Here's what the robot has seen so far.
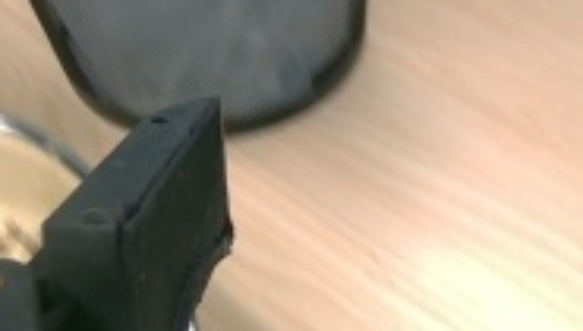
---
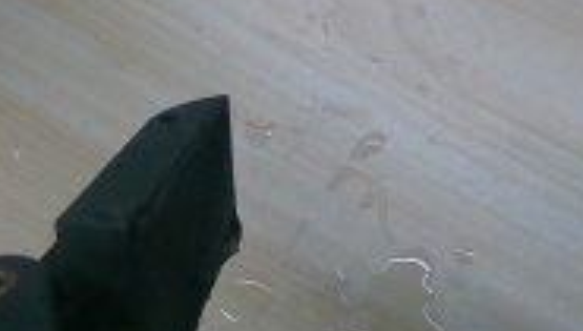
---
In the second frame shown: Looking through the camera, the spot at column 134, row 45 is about 16.2 centimeters away.
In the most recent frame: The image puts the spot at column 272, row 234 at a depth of 13.8 centimeters.
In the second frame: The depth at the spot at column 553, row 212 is 13.4 centimeters.
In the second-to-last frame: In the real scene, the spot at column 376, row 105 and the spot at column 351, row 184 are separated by 6.1 centimeters, point to point.
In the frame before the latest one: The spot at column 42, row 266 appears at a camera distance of 7.2 centimeters.
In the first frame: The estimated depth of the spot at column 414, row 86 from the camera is 40.1 centimeters.
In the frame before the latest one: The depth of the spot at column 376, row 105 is 39.2 centimeters.
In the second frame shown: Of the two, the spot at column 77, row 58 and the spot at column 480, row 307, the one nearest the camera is the spot at column 480, row 307.
